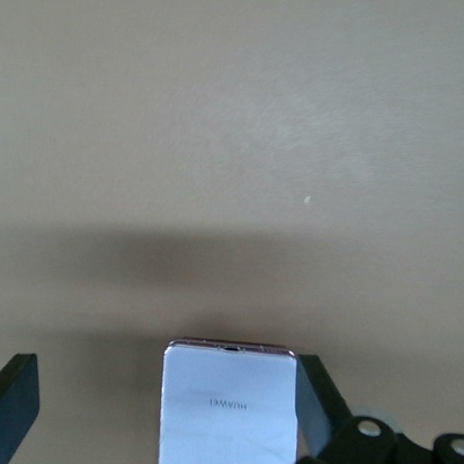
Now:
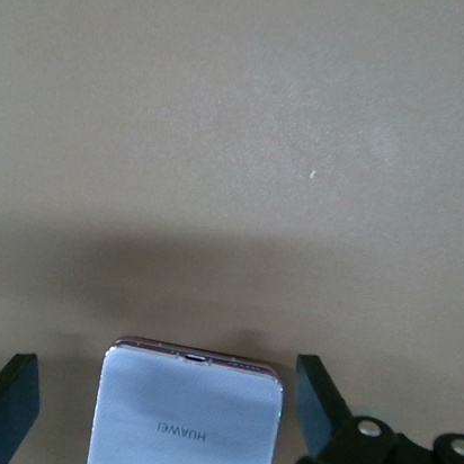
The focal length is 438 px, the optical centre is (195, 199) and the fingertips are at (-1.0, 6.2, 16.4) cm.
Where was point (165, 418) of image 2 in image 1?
[215, 395]
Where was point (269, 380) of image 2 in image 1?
[290, 359]
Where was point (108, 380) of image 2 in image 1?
[169, 371]
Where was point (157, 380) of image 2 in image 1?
[205, 367]
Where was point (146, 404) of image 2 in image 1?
[200, 387]
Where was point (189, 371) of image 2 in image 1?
[229, 358]
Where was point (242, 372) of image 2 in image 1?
[269, 356]
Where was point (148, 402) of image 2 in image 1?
[200, 385]
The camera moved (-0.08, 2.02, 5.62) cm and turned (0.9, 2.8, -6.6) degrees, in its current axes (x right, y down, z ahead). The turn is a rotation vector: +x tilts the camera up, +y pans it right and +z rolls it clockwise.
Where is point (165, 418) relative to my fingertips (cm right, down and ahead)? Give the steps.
In image 1: (215, 395)
Lens distortion: small
Without the rotation = (215, 395) rotated by (-0.9, -2.8, 6.6) degrees = (170, 403)
Disparity in y = 403 − 418 = -15 px
Pixels from centre = 403 − 199 = 204 px
Depth = (focal length × move down − pixels from centre × move ahead) / disparity = (438 × 2.02 − 204 × 5.62) / (-15) = (884.76 − 1146.48) / (-15) = -261.72 / (-15) = 17.4 cm
Right of the camera = (x − centre x) × depth / focal length = (165 − 195) × 17.4 / 438 = -1.2 cm
Down from the camera = (y − centre y) × depth / focal length = (418 − 199) × 17.4 / 438 = 8.7 cm
Offset = (right, down, depth) − fingertips = (-1.2, 8.7, 17.4) − (-1.0, 6.2, 16.4) = (-0.2, 2.5, 1.0) cm
Would closing now pinch that exact spot? no
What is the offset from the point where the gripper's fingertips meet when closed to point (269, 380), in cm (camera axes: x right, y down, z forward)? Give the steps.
In image 1: (290, 359)
Lens distortion: small
Without the rotation = (290, 359) rotated by (-0.9, -2.8, 6.6) degrees = (249, 374)
Disparity in x = 249 − 269 = -20 px
Pixels from centre = 249 − 195 = 54 px
Depth = (focal length × move right − pixels from centre × move ahead) / disparity = (438 × (-0.08) − 54 × 5.62) / (-20) = (-35.04 − 303.48) / (-20) = -338.52 / (-20) = 16.9 cm
Right of the camera = (x − centre x) × depth / focal length = (269 − 195) × 16.9 / 438 = 2.9 cm
Down from the camera = (y − centre y) × depth / focal length = (380 − 199) × 16.9 / 438 = 7.0 cm
Offset = (right, down, depth) − fingertips = (2.9, 7.0, 16.9) − (-1.0, 6.2, 16.4) = (3.9, 0.8, 0.5) cm
Would closing now pinch that exact spot? maybe
